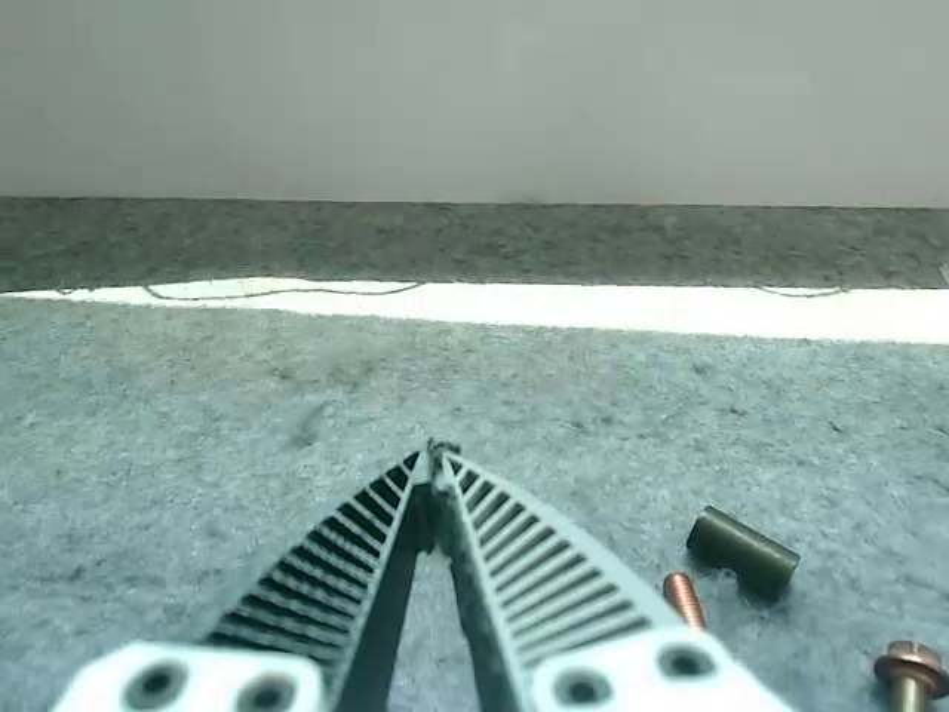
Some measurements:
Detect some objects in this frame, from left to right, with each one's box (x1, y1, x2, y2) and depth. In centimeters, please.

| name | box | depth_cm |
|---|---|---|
| copper screw | [663, 573, 707, 630] | 22.6 |
| dark metal cylinder | [687, 506, 799, 599] | 22.6 |
| copper screw | [875, 641, 949, 712] | 19.9 |

